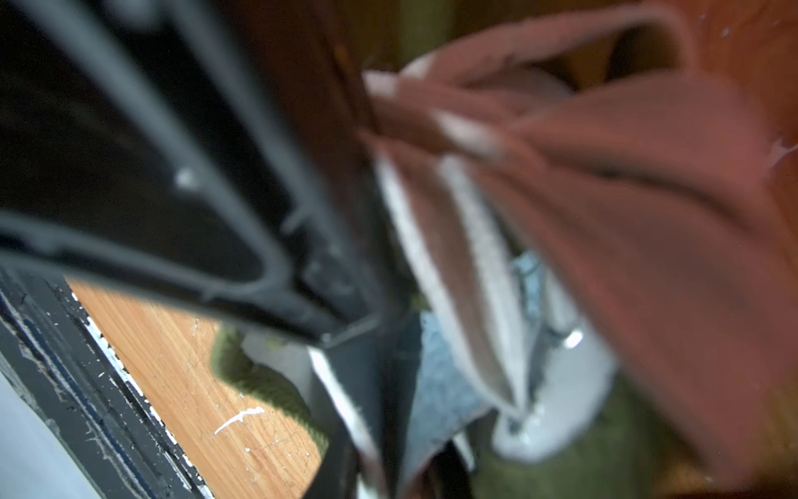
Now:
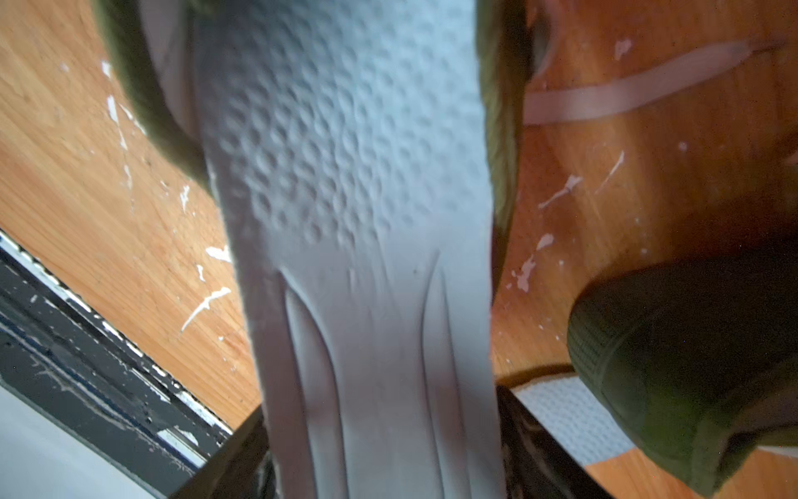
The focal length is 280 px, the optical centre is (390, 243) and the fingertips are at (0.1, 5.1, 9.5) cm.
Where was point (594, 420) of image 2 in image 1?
out of view
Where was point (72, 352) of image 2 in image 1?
[119, 424]
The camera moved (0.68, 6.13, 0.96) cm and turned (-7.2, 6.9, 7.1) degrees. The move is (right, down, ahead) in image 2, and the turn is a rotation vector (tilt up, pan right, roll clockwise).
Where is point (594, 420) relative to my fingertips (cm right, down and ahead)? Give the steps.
Match in image 1: out of view, so can't triangulate
Depth by eye ≈ 17.7 cm
Right of the camera ≈ 13.0 cm
Down from the camera ≈ 10.5 cm
From the fingertips = (right, down, depth) - fingertips = (13.0, 10.5, 17.7) - (0.1, 5.1, 9.5) = (12.9, 5.4, 8.2) cm
Would the fingertips close on that exact spot? no
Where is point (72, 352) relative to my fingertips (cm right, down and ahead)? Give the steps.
Match in image 1: (119, 424)
Lens distortion: small
Without the rotation = (119, 424) rotated by (7.2, -6.9, -7.1) degrees = (97, 431)
Shift in y = 431 - 352 = 79 px
Pixels from centre = 431 - 243 = 188 px
Depth = (focal length × move down - pixels from centre × move ahead) / shift = (280 × 6.13 - 188 × 0.96) / 79 = (1716.4 - 180.48) / 79 = 1535.92 / 79 = 19.4 cm
Right of the camera ≈ -22.1 cm
Down from the camera ≈ 7.1 cm
From the fingertips = (right, down, depth) - fingertips = (-22.1, 7.1, 19.4) - (0.1, 5.1, 9.5) = (-22.2, 2.0, 9.9) cm
Would the fingertips close on that exact spot? no
